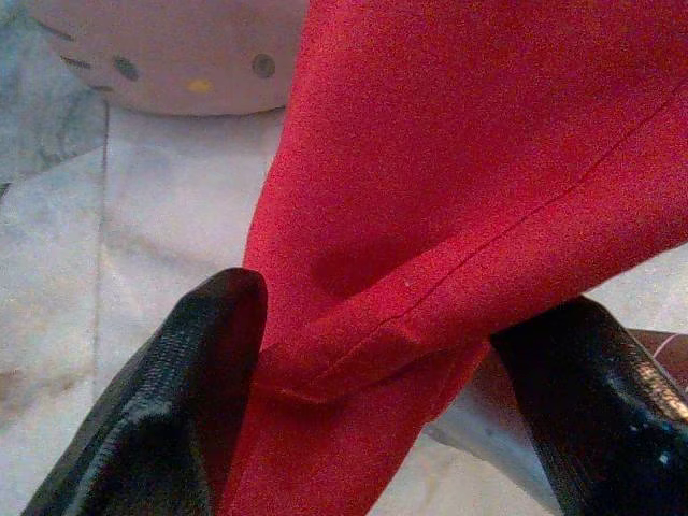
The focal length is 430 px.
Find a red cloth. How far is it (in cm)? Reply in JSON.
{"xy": [481, 158], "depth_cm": 8.4}
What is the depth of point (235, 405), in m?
0.074
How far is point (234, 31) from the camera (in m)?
0.560
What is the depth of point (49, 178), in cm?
70.8
